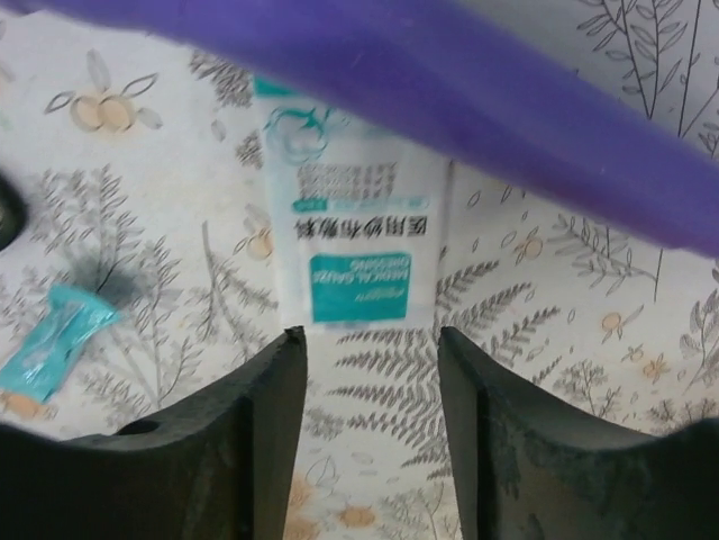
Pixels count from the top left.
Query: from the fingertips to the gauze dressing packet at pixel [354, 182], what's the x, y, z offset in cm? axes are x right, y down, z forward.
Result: [-0.5, -4.8, 0.5]
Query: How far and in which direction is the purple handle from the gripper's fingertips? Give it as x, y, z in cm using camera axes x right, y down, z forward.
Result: [0.8, -6.5, -4.3]
